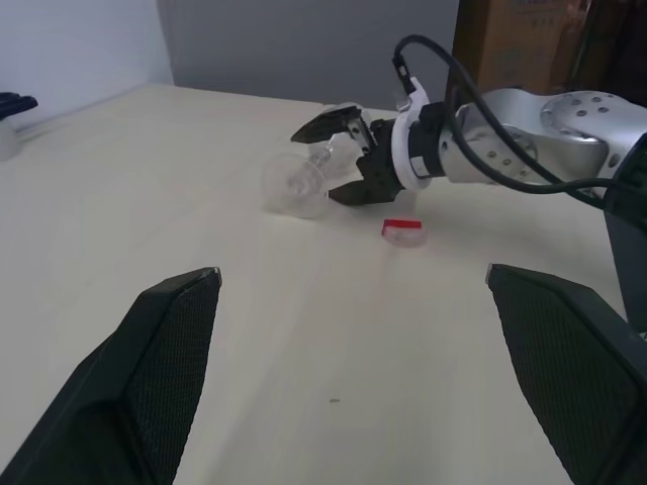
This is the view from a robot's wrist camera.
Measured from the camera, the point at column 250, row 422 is 219 millimeters away.
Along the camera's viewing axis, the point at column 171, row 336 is 72 millimeters out.
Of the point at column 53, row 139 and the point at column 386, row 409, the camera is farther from the point at column 53, row 139.
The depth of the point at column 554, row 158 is 262 millimeters.
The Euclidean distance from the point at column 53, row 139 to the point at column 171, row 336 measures 624 millimeters.
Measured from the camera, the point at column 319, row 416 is 223 millimeters away.
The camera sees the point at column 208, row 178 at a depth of 450 millimeters.
